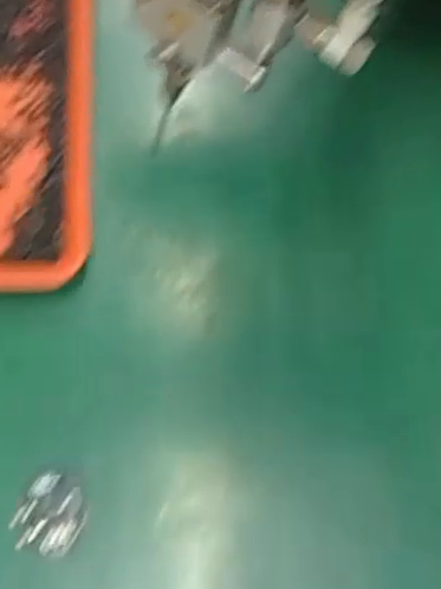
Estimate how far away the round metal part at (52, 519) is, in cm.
28.8
